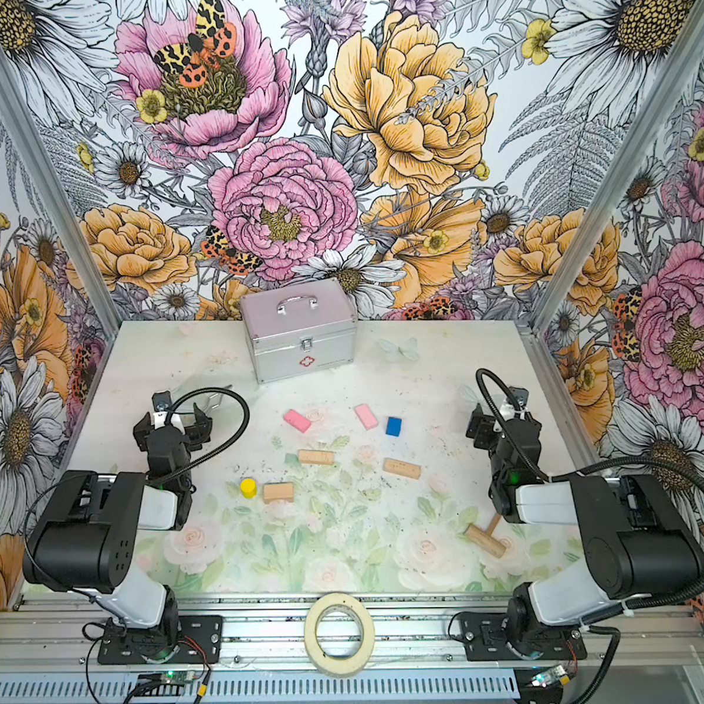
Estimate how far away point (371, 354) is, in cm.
116.8
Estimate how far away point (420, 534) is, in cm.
87.6
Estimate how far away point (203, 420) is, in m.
0.88
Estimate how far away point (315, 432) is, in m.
1.01
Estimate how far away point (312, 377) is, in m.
1.12
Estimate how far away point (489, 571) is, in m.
0.83
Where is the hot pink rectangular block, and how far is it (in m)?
(294, 419), 1.031 m
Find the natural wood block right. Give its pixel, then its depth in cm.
(411, 470), 94.7 cm
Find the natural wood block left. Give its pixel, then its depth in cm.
(306, 456), 96.7 cm
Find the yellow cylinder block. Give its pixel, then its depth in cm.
(248, 488), 90.5 cm
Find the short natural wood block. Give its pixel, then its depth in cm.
(281, 491), 90.2 cm
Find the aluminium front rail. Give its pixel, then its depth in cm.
(269, 648), 74.7 cm
